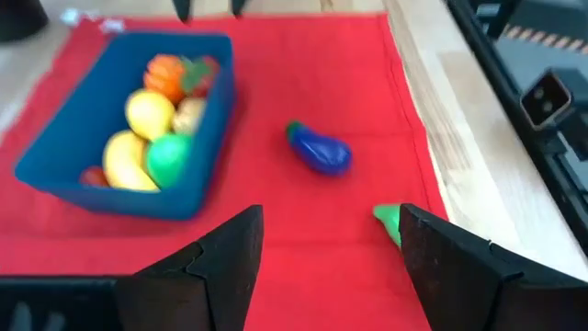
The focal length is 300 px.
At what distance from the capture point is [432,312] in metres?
0.076

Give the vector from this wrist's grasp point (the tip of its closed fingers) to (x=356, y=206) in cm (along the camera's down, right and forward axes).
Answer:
(1.3, 4.1, 14.5)

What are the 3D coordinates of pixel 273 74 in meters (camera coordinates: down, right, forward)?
(-0.114, -0.028, 0.358)

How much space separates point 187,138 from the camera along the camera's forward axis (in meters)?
0.249

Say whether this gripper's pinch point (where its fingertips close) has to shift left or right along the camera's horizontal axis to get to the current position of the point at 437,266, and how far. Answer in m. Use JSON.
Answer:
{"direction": "right", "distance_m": 0.024}

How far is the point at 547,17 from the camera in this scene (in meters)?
1.901

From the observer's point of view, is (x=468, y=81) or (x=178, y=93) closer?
(x=178, y=93)

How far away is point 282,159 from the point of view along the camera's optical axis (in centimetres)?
28.5

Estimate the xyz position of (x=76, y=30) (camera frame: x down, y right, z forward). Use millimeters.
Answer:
(-195, -312, 417)

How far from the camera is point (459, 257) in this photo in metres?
0.068

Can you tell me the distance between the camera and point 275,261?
8.85 inches

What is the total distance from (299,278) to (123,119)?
0.246 meters

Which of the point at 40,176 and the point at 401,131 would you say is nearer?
the point at 40,176

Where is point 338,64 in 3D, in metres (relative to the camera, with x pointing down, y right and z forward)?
(-0.128, 0.051, 0.366)

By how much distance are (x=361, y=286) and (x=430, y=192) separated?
0.109m

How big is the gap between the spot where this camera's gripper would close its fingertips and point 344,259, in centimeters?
12.8

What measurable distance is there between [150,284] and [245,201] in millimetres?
220

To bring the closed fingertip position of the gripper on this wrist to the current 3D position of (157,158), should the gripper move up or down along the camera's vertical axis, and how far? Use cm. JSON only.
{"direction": "up", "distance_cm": 2.7}

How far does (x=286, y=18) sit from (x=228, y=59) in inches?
7.57

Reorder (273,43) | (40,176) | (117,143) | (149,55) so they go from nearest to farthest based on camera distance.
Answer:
(40,176)
(117,143)
(149,55)
(273,43)

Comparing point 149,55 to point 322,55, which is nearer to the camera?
point 149,55

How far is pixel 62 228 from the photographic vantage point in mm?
252

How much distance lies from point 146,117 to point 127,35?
0.342ft

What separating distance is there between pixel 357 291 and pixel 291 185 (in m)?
0.104

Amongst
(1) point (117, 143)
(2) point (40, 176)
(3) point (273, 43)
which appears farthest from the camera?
(3) point (273, 43)

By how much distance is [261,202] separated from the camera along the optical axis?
257 mm

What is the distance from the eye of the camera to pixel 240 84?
34.9 centimetres
